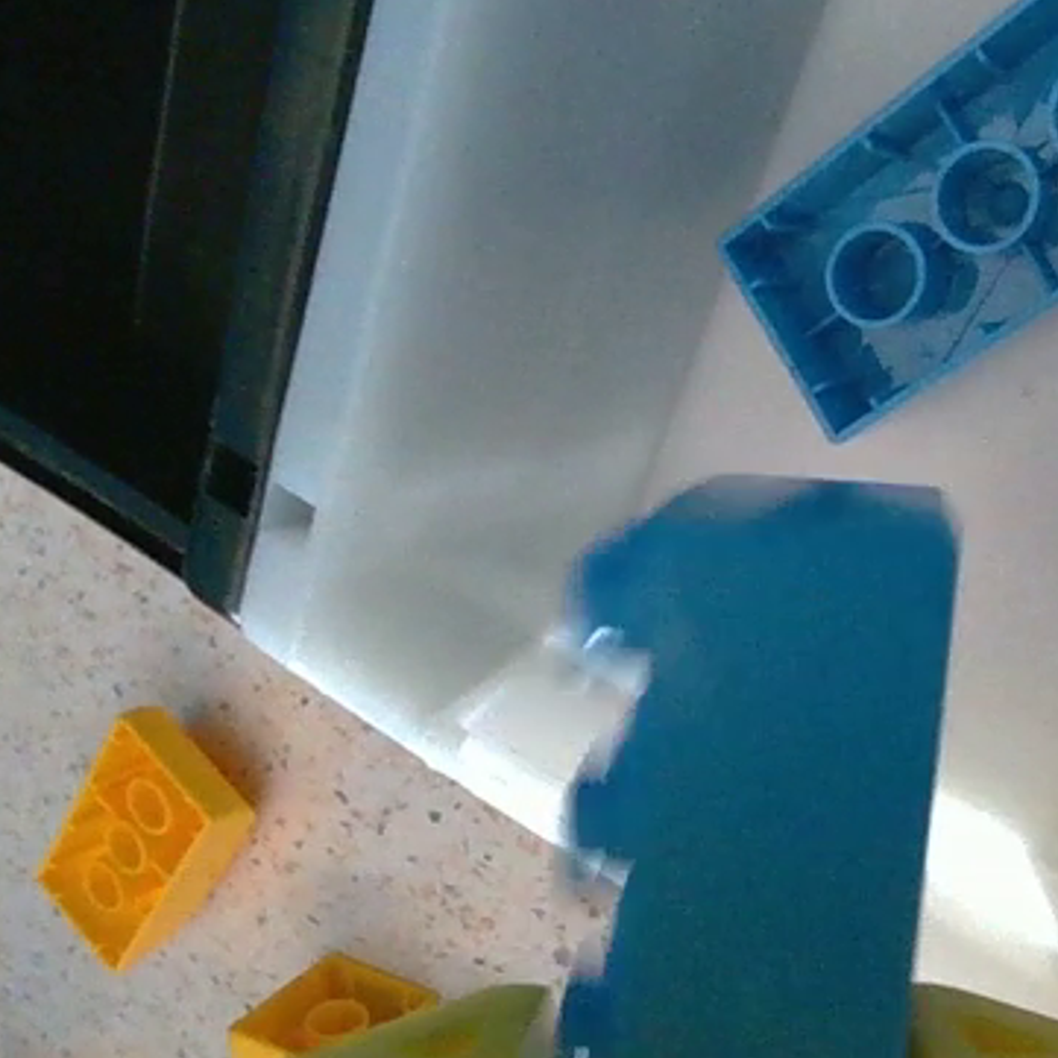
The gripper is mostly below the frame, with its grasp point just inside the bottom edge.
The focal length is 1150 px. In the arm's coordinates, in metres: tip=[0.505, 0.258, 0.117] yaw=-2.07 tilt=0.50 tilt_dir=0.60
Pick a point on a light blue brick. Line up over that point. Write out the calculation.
Light blue brick: at (769, 866)
Where the gripper would land: (715, 1038)
Offset right in the image ≈ 0.009 m
Offset up in the image ≈ 0.023 m
Image right, in the arm's axes = (cos(yaw), sin(yaw)) = (cos(-2.07), sin(-2.07)) = (-0.479, -0.878)
Image up, in the arm's axes = (-sin(yaw), cos(yaw)) = (0.878, -0.479)
Move = offset right · image right + offset up · image up = 0.009 · (-0.479, -0.878) + 0.023 · (0.878, -0.479) = (0.016, -0.019) m
Goal = tip + move = (0.505, 0.258) + (0.016, -0.019) = (0.521, 0.239) m
Length of the move = √(0.016² + (-0.019)²) = 0.025 m
Lined up before moving (within 0.02 m)? 0.025 ≥ 0.02, so no
